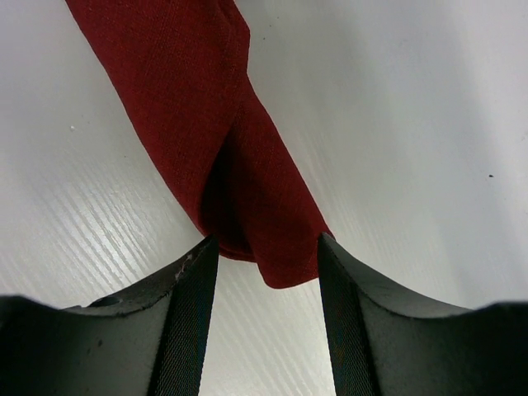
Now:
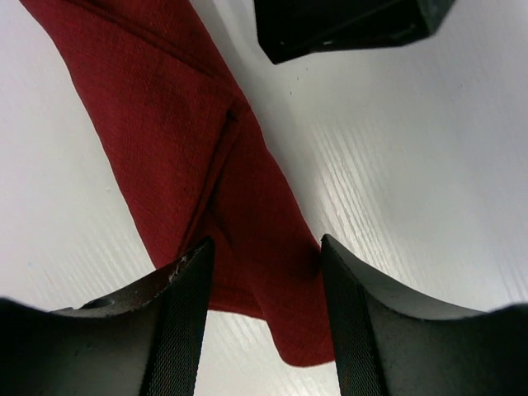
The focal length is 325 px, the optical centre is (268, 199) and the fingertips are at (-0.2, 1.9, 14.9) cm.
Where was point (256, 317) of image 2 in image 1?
[248, 260]
